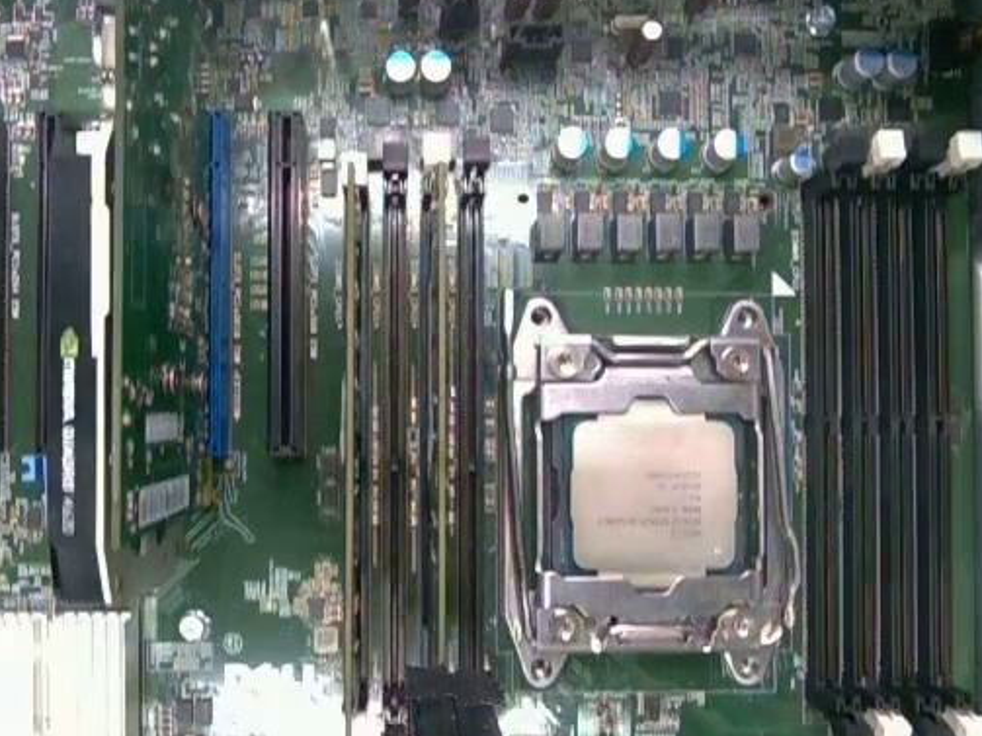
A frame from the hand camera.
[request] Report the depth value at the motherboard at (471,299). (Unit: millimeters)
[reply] Looks like 207 millimeters.
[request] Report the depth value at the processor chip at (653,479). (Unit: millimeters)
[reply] Looks like 201 millimeters.
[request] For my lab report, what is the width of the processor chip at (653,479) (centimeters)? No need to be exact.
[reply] 4 centimeters wide.
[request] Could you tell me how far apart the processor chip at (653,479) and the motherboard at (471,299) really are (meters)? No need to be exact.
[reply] I get 0.07 meters.
